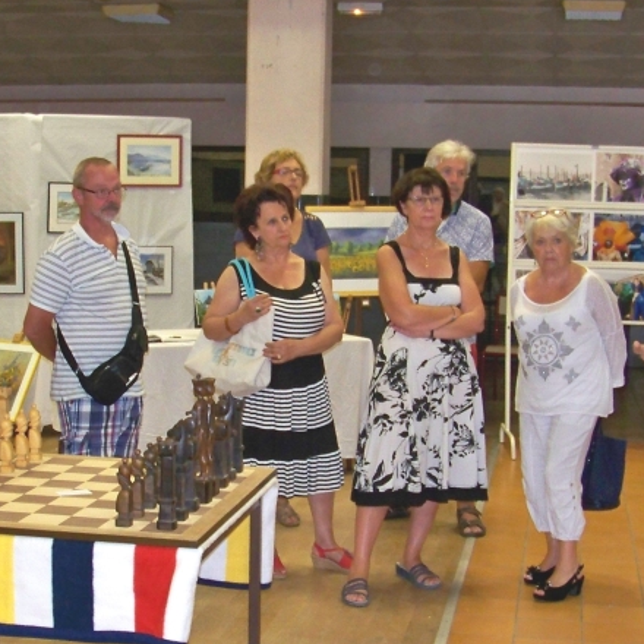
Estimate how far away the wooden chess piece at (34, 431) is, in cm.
415.4
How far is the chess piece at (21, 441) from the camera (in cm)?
406.5
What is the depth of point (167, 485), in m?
3.440
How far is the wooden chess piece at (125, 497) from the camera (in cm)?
337.5
